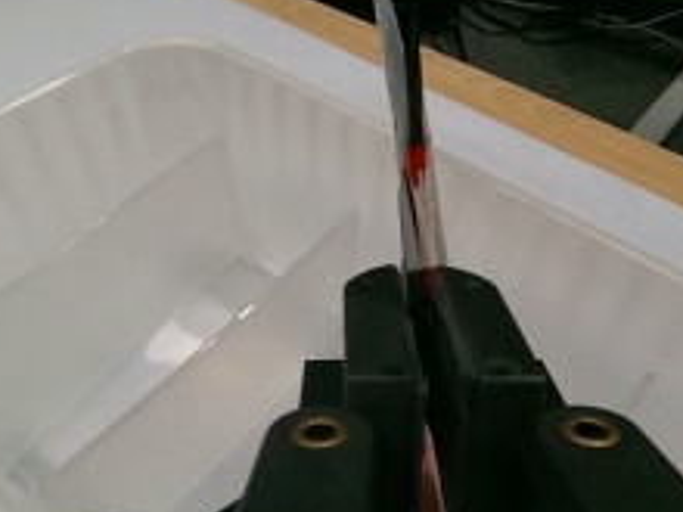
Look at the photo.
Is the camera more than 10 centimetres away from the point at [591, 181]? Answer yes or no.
yes
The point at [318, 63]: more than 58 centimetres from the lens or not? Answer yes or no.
no
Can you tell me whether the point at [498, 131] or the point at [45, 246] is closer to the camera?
the point at [45, 246]
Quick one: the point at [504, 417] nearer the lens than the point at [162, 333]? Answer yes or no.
yes
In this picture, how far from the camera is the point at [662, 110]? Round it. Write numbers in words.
one hundred forty-nine centimetres
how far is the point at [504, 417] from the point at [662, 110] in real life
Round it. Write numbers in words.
one hundred sixty-one centimetres
